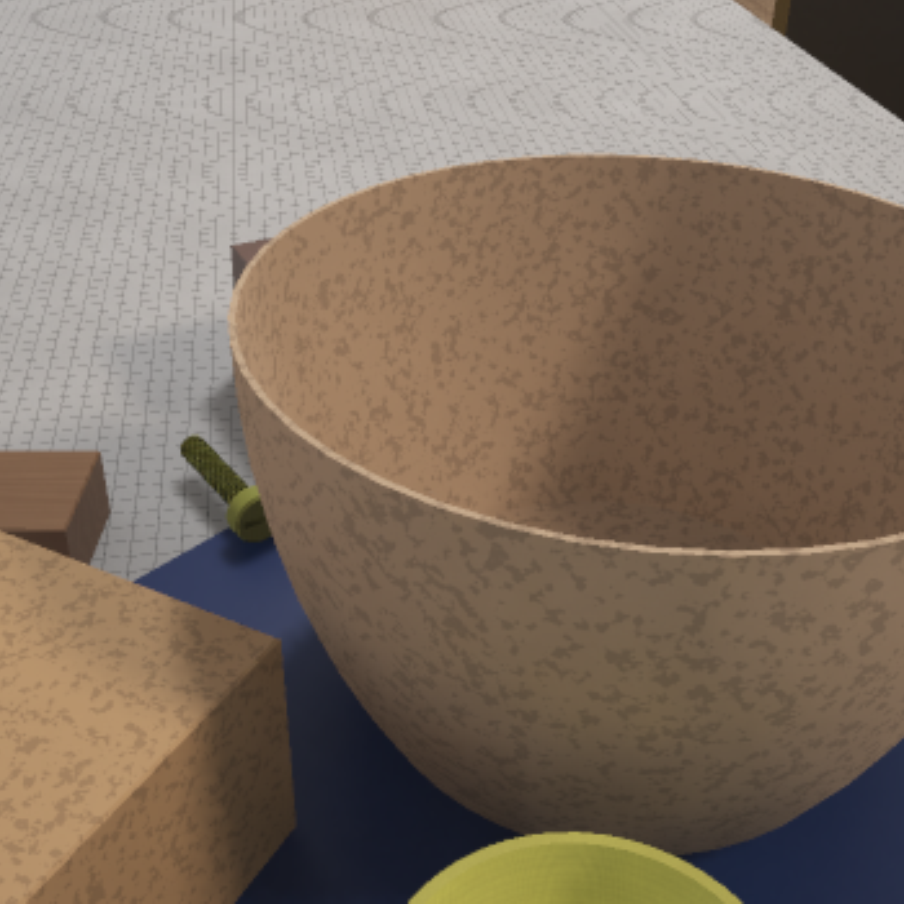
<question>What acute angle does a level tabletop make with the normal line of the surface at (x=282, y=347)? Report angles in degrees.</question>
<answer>6 deg</answer>
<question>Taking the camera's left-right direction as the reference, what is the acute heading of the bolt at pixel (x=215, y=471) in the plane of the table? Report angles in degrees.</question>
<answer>55 deg</answer>
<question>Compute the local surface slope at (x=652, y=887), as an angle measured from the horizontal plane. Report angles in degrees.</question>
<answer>81 deg</answer>
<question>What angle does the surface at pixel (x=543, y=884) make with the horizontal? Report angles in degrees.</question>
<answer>80 deg</answer>
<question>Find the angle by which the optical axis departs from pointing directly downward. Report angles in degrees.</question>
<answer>57 deg</answer>
